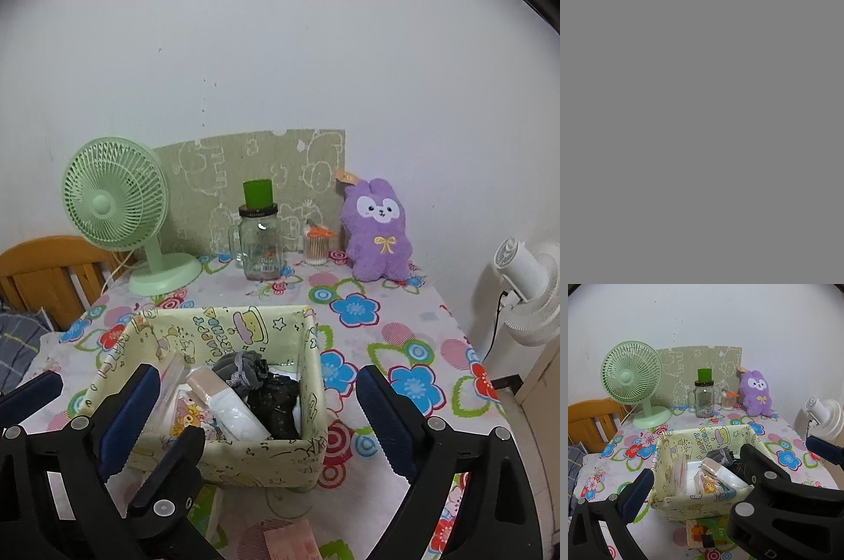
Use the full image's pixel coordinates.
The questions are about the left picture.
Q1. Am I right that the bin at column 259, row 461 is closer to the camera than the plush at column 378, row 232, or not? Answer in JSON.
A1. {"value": true}

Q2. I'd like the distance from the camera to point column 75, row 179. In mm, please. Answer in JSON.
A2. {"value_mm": 333}

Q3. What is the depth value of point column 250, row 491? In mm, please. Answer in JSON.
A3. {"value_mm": 183}

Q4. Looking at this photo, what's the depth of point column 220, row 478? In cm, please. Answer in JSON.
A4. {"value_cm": 17.1}

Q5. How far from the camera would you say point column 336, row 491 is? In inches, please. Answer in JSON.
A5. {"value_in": 7.1}

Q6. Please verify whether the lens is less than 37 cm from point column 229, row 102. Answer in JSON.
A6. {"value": false}

